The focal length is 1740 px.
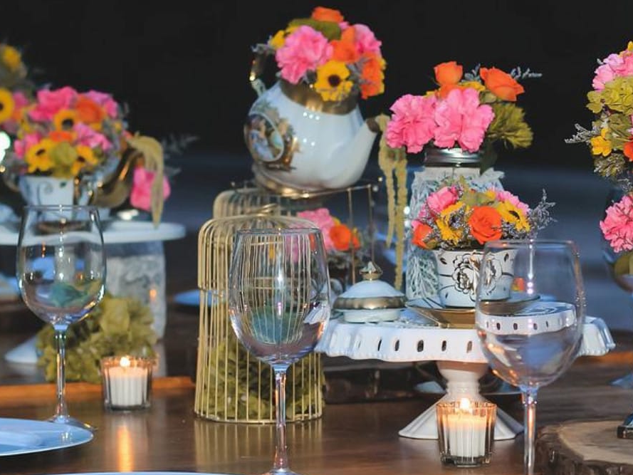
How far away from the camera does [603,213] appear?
382 cm

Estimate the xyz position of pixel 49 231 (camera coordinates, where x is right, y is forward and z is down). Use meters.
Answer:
(-0.42, 2.71, -0.01)

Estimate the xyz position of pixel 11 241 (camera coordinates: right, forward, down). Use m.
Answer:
(-0.73, 4.16, 0.01)

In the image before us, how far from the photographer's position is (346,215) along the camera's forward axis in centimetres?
789

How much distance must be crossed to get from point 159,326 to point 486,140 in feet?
5.87

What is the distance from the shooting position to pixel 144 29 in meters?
8.81

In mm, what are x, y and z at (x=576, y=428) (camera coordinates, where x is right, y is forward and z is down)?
(369, 2479, 271)

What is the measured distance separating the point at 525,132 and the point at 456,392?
47 cm

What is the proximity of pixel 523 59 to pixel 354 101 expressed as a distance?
4.93 meters

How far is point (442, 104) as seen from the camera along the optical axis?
9.47ft

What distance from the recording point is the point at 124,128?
454cm

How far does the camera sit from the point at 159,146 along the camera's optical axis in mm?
4568

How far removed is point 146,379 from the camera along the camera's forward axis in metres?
3.26

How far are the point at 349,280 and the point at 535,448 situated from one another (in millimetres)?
1065

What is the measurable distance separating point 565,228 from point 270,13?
1827 millimetres

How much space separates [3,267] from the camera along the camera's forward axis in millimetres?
5403

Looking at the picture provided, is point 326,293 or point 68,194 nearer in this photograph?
point 326,293

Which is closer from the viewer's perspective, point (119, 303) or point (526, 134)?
point (526, 134)

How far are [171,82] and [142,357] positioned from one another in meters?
5.53

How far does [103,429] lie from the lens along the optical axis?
3023 mm

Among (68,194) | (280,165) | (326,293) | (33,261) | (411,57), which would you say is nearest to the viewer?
(326,293)

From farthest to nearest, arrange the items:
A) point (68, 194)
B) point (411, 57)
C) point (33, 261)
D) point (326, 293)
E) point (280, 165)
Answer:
point (411, 57), point (68, 194), point (280, 165), point (33, 261), point (326, 293)

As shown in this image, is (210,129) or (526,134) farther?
(210,129)
